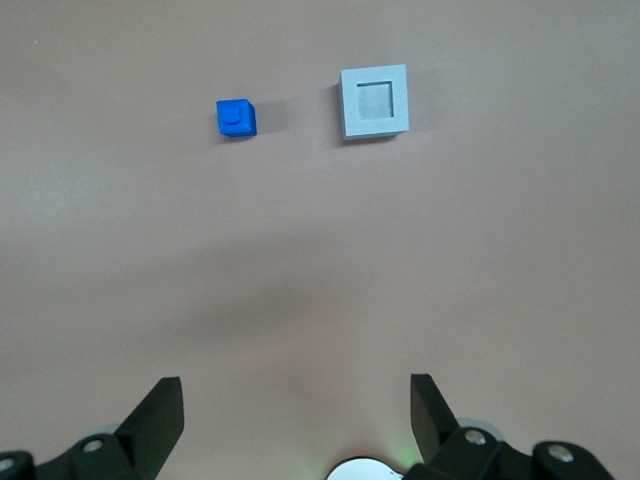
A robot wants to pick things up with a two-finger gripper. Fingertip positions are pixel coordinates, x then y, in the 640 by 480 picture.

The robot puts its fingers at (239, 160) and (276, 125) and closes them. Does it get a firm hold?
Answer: No

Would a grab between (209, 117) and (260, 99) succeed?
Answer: Yes

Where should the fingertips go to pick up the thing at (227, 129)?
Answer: [[215, 120], [259, 118]]

